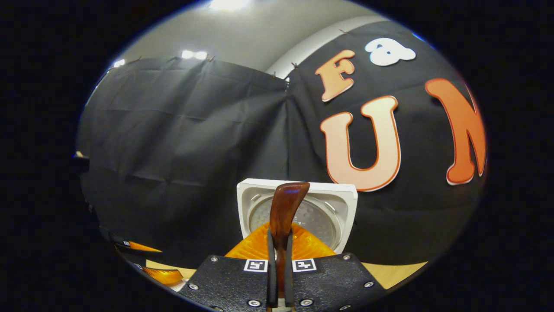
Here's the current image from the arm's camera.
Using depth, how far is the spoon handle @ x=286, y=205 from the spot at pixel x=365, y=93, in centimetres? Approx. 47.4 cm.
In terms of depth, which comes first from the camera: the spot at pixel x=161, y=173 or the spot at pixel x=277, y=216? The spot at pixel x=277, y=216.
In terms of distance from the camera, does the spot at pixel x=365, y=93 exceed the spoon handle @ x=286, y=205? Yes.
I wonder if the spot at pixel x=330, y=186 is further away from the camera than the spot at pixel x=217, y=248. No.
Can you tell how far the spot at pixel x=352, y=102 is from the camera, in centimetres? Approx. 38.8 cm.
Checking: how far is the spot at pixel x=372, y=184 from my camera right now, in centimetres? Approx. 31.5 cm.
Let me check the distance from the spot at pixel x=352, y=102 to the spot at pixel x=217, y=248. Measure in centimetres. Approx. 96.9 cm.
The spot at pixel x=277, y=216 to the spot at pixel x=161, y=173, how far, in centimetres? Approx. 71.0 cm.
